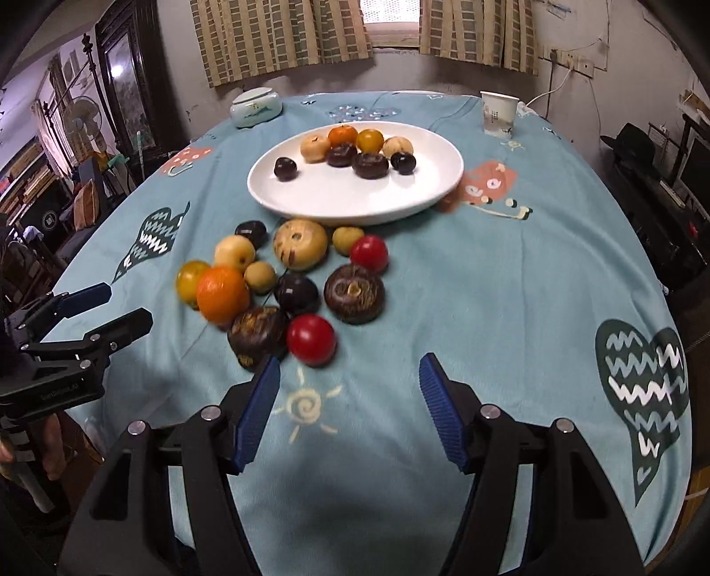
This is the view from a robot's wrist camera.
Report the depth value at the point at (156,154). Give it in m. 1.231 meters.
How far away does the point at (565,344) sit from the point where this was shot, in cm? 15.2 centimeters.
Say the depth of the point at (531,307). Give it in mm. 177 millimeters.
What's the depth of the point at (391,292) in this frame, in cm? 20.5 centimeters.
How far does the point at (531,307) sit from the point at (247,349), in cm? 20.8 centimeters.
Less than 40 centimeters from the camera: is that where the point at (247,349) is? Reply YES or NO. YES.
